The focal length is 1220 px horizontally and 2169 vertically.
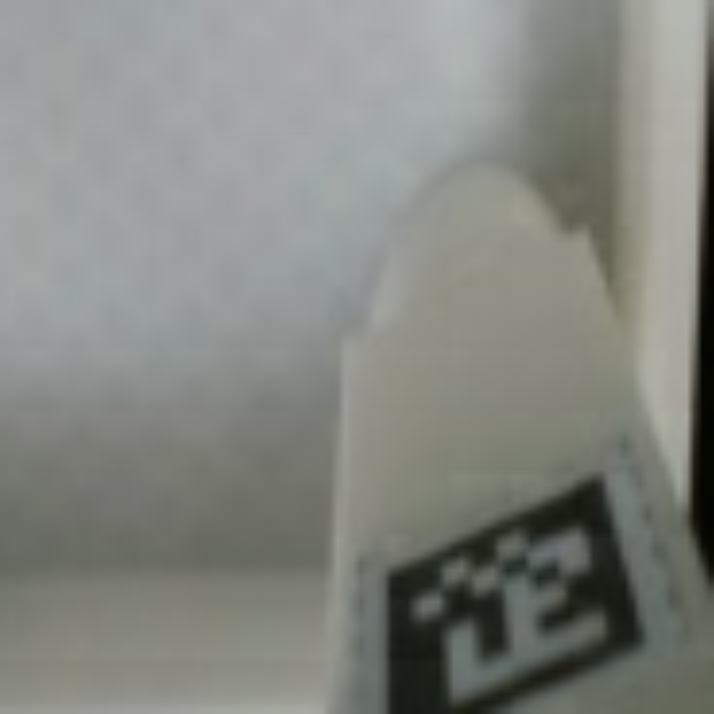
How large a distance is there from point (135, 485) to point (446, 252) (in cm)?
5.6

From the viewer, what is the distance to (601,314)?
0.135m

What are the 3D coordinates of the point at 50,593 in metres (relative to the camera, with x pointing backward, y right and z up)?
(-0.190, -0.046, -0.020)

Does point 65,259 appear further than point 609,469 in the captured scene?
Yes

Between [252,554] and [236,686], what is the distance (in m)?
0.014

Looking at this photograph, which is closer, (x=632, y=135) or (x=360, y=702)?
(x=360, y=702)

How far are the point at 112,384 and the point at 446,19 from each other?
5.8 cm

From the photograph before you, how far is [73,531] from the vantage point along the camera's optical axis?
0.190 m

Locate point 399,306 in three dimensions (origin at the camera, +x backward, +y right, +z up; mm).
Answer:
(-158, 6, 4)

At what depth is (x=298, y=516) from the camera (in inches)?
7.41

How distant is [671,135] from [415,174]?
0.037 m

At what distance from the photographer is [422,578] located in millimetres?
109

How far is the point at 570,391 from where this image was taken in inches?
4.90

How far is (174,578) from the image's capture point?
0.190 m

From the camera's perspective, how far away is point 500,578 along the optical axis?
10.4 cm

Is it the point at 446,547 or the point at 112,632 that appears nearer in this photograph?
the point at 446,547

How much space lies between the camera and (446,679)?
3.82 inches

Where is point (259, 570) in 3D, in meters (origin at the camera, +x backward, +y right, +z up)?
(-0.190, -0.015, -0.019)

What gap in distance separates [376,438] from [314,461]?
56 mm

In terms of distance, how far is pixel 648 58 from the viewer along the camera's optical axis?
6.63 inches

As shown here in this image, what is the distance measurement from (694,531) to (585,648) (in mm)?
103
